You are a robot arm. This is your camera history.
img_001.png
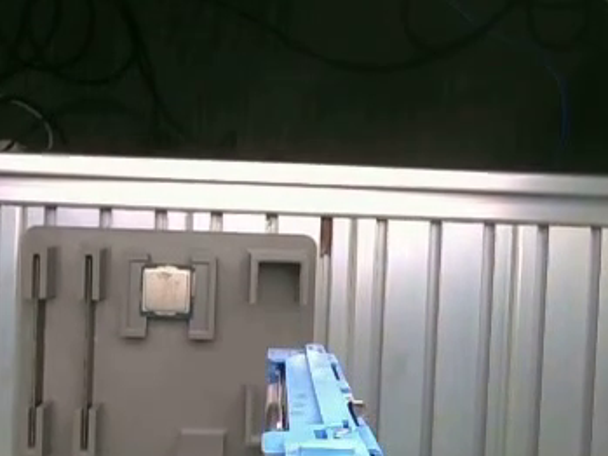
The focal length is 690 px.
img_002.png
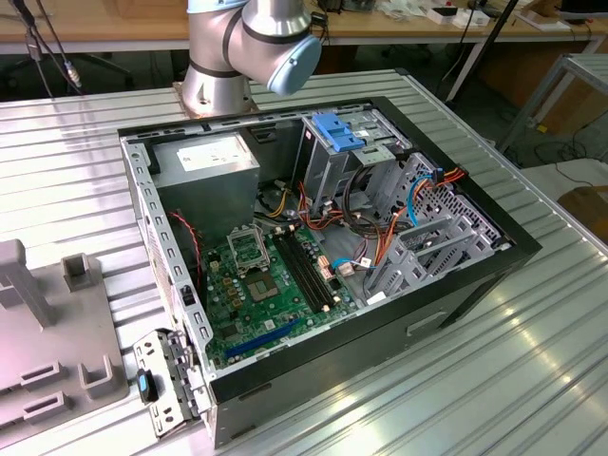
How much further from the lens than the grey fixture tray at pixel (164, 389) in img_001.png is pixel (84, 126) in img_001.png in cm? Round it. Approx. 82cm.
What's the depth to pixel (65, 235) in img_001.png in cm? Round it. Approx. 48cm.
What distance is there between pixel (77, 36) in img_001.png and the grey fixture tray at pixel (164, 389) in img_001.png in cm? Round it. Approx. 101cm.
